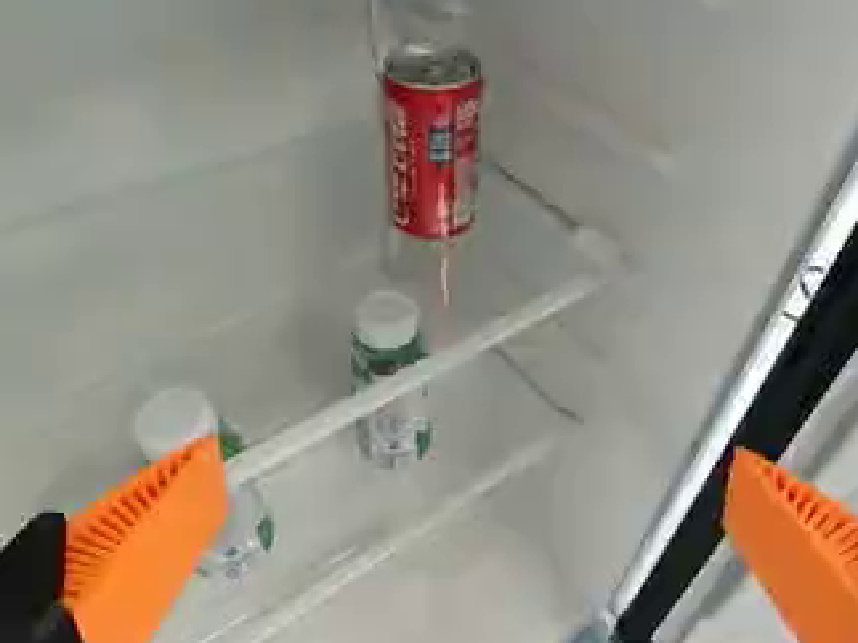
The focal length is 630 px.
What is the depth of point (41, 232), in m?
0.416
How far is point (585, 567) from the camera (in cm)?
60.7
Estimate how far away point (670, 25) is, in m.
0.306
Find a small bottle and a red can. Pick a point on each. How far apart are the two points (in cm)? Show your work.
Small bottle: at (176, 415), depth ~ 33.2 cm
Red can: at (431, 83), depth ~ 33.4 cm
Difference across the image ~ 22.0 cm
Depth difference = 33.4 - 33.2 = 0.2 cm
Straight-line distance = sqrt(difference across the image**2 + depth difference**2) = sqrt(22.0**2 + 0.2**2) = 22.0 cm
